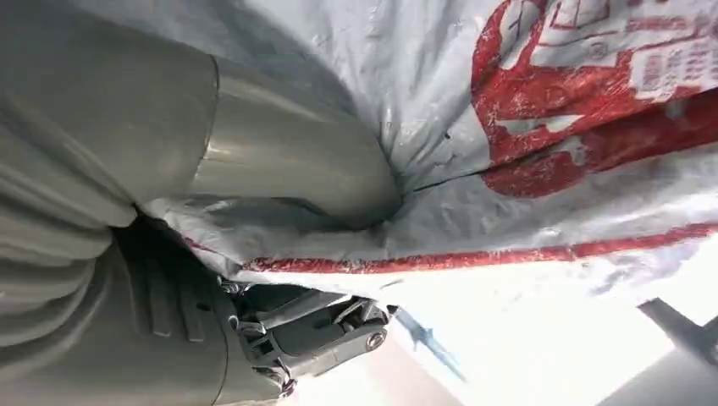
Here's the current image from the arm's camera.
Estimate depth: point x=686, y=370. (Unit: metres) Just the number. 1.71
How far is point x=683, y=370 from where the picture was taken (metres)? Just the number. 1.72
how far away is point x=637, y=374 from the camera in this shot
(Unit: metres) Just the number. 1.82
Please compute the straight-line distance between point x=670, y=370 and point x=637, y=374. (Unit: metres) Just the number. 0.13
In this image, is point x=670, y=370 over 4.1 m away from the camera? No
